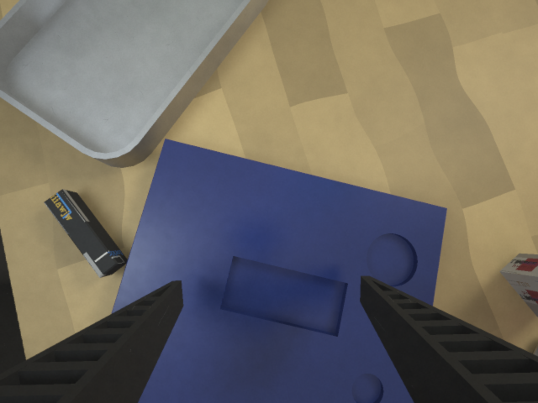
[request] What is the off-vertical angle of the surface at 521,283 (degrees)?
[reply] 0°
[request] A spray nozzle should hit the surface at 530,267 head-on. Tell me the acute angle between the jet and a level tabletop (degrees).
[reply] 0°
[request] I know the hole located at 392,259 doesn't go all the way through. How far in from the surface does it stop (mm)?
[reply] 4 millimetres
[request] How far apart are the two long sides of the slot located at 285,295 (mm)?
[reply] 32 millimetres
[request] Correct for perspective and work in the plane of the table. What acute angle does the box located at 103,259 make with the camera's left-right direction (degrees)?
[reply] 51°
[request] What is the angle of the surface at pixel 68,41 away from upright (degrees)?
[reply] 90°
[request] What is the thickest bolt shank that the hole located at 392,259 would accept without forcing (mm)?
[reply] 32 millimetres
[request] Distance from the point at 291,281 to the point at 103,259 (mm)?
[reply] 112 millimetres
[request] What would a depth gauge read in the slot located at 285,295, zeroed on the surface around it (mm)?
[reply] 5 millimetres
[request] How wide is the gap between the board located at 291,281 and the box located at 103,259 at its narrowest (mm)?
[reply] 4 millimetres
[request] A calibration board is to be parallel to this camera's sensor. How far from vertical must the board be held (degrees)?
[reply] 82°
